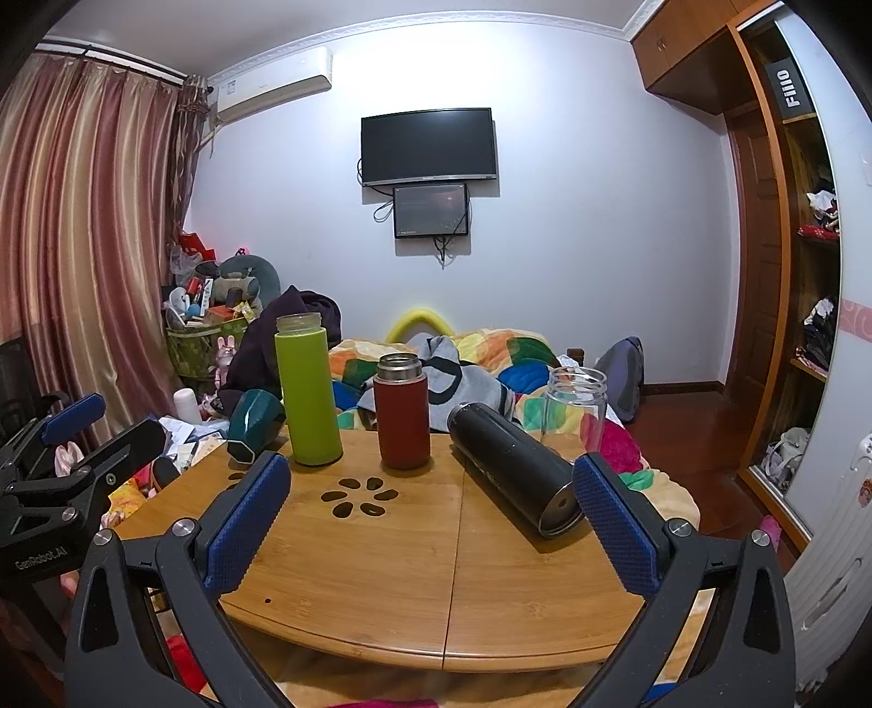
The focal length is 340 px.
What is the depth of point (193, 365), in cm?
164.7
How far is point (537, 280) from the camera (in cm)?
179.9
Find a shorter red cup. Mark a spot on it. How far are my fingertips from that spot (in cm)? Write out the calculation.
Where the fingertips would meet: pixel (431, 454), depth ≈ 12.9 cm
Shorter red cup: pixel (401, 410), depth ≈ 36.1 cm
Forward = object depth - fingertip depth = 36.1 - 12.9 = 23.2 cm
Right of the fingertips ≈ -3.0 cm
Down from the fingertips ≈ 1.7 cm
Straight-line distance = √(forward² + right² + down²) = √(23.2² + (-3.0)² + 1.7²) = 23.5 cm
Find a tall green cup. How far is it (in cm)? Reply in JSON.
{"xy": [306, 392], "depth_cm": 36.7}
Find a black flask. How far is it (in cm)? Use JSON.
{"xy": [515, 471], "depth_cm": 28.0}
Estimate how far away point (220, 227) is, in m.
1.867
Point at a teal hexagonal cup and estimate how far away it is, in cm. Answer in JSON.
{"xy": [251, 422], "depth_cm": 38.6}
